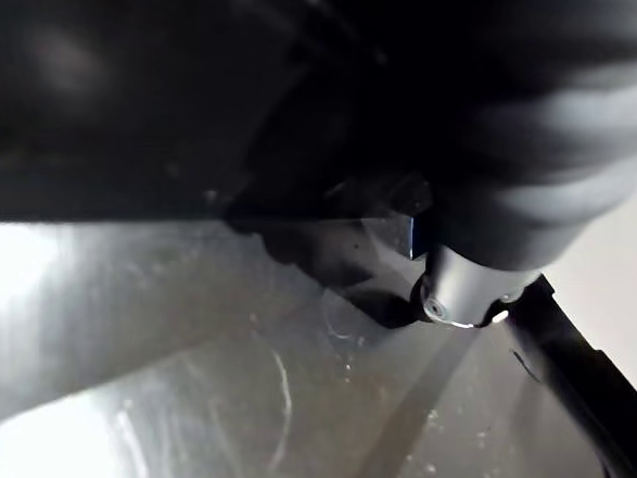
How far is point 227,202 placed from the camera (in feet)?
0.313

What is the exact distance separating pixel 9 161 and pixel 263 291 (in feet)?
0.193

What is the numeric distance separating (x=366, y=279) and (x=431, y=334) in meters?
0.036

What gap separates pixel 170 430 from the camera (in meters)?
0.065

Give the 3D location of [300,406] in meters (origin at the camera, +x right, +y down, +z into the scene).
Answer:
(-0.005, 0.042, 0.081)

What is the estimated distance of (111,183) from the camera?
7.6 centimetres

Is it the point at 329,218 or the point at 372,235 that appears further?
the point at 372,235

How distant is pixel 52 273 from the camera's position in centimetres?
6.7

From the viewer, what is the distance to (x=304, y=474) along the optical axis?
0.074m

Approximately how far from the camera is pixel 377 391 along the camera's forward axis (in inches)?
3.83

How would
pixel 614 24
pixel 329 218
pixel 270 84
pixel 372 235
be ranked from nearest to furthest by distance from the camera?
pixel 614 24, pixel 270 84, pixel 329 218, pixel 372 235

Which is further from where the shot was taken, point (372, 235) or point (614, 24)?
point (372, 235)

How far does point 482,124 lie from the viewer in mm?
79

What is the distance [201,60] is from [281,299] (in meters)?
0.069

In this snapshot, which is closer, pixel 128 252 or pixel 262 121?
pixel 128 252

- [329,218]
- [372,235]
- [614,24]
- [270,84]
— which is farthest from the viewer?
[372,235]

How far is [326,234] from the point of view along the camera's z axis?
0.119 metres

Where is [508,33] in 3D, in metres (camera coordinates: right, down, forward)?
(0.037, -0.040, 0.065)

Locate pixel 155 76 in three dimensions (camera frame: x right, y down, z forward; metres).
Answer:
(-0.043, -0.043, 0.090)

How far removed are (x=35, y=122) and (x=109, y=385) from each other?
5.1 centimetres

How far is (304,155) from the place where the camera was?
4.71 inches

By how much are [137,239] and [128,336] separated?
0.023 m

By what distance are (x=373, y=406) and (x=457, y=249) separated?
0.051m
